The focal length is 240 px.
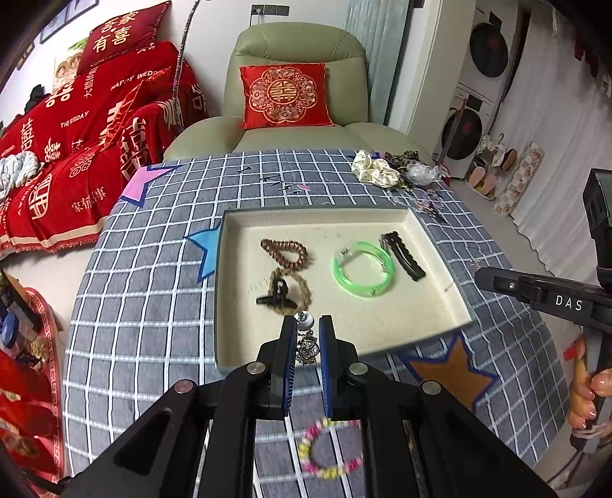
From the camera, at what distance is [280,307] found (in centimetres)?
24.9

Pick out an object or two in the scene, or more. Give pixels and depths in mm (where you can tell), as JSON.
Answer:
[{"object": "black clasp", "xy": [285, 293], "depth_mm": 254}, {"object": "checked cloth", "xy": [153, 307], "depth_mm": 234}, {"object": "tray", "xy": [226, 345], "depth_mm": 212}, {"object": "black hair clip", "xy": [404, 255], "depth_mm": 316}, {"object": "green bangle", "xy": [363, 274]}, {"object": "brown coil tie", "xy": [285, 249]}]

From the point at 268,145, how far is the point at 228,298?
0.71 m

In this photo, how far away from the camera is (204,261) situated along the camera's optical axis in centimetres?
28.6

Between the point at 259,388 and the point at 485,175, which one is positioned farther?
the point at 485,175

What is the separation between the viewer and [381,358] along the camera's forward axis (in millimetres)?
229

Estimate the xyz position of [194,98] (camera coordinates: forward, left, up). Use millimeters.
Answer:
(1062, 699, 1002)

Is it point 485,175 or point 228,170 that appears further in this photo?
point 485,175

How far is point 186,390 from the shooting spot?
0.06 metres

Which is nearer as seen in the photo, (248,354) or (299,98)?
(248,354)

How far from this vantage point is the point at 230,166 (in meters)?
0.45

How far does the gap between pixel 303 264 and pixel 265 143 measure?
67.9 cm

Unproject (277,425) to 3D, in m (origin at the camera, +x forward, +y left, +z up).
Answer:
(0.177, 0.029, -0.148)

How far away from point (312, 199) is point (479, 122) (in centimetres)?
200.8

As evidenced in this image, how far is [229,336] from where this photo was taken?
221mm

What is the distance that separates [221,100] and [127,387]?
171.5cm

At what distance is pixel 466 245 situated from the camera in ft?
1.20

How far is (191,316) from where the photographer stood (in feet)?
0.77
